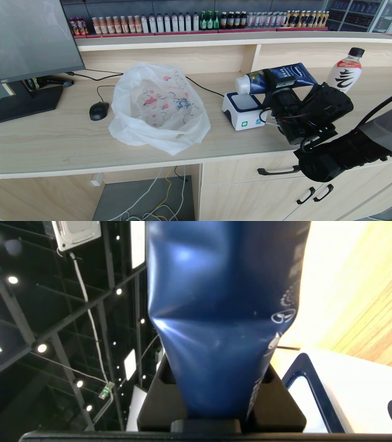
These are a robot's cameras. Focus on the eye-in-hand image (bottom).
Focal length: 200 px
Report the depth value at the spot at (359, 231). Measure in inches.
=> 11.1
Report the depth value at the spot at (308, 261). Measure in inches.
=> 12.9
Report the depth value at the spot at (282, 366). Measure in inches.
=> 15.6
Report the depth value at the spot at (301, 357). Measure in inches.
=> 6.0
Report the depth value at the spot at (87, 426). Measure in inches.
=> 170.8
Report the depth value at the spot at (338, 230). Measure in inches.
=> 11.4
